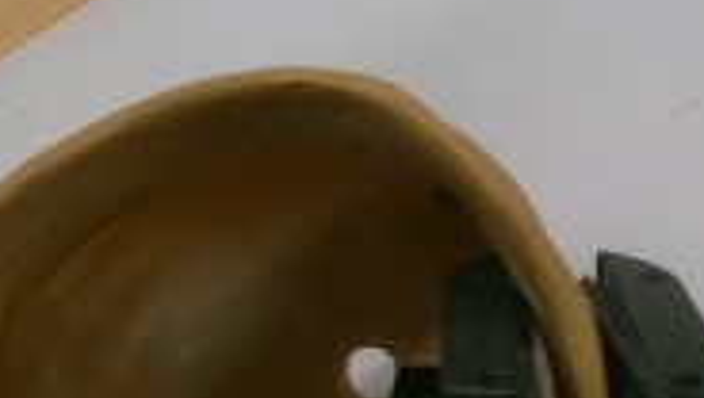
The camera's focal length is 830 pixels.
1. Depth-wise, which is further back, the wooden bowl at x=216, y=373 or point x=350, y=13?
point x=350, y=13
2. Hey, which is nearer the camera, point x=671, y=82 or point x=549, y=323?
point x=549, y=323
3. Check which of point x=93, y=5 and point x=365, y=300 is farther from the camera.
point x=93, y=5
4. Can you tell how far point x=174, y=21 is from the camera in cm?
29.4
5. Tell me how far into the scene point x=690, y=78 sits, measured from the camera. Use cm.
22.8
6. how far the wooden bowl at x=216, y=373 from point x=350, y=13
Use cm.
15.4
